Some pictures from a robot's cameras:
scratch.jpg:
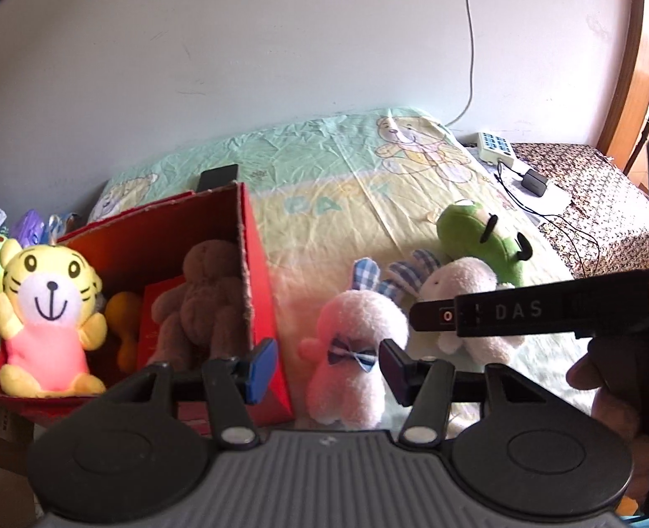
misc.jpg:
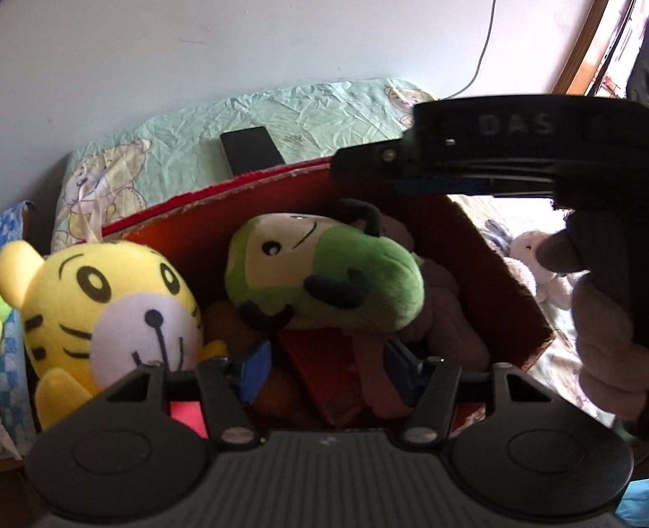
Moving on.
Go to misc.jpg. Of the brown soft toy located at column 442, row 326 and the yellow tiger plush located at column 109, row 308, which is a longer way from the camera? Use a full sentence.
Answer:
Comparing the yellow tiger plush located at column 109, row 308 and the brown soft toy located at column 442, row 326, the more distant object is the brown soft toy.
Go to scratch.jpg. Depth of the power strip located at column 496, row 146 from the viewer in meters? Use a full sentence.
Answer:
The camera sees the power strip located at column 496, row 146 at a depth of 0.683 m.
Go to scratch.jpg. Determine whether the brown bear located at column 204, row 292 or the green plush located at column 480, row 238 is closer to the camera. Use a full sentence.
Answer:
Between the brown bear located at column 204, row 292 and the green plush located at column 480, row 238, the one more in the foreground is the brown bear.
